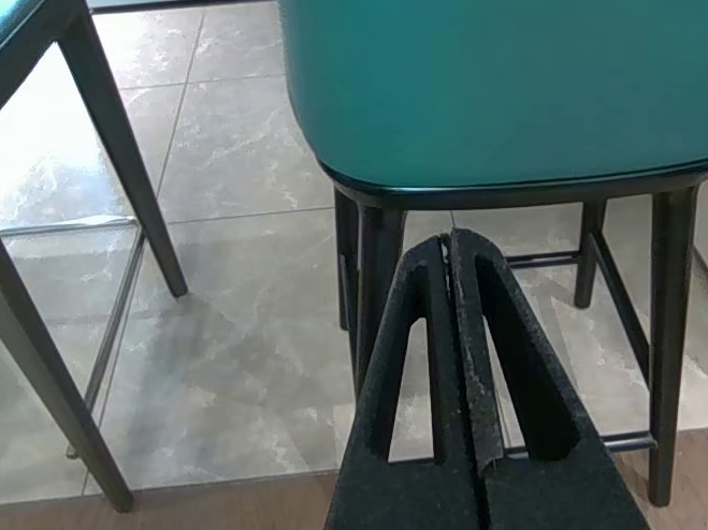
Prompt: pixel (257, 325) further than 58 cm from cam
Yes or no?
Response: Yes

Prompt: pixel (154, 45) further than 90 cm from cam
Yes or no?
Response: Yes

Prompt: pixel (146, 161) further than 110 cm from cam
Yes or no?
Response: Yes

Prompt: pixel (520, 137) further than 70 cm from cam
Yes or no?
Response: No

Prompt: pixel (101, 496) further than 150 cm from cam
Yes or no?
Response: No

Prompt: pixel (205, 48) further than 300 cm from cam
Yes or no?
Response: No

